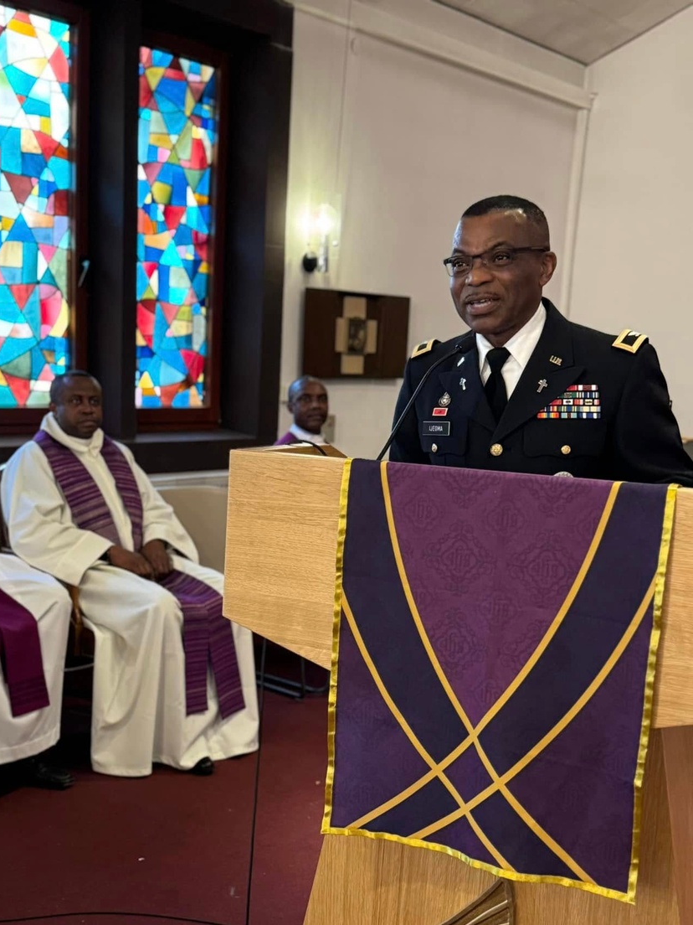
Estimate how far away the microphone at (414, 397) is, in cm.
177.2
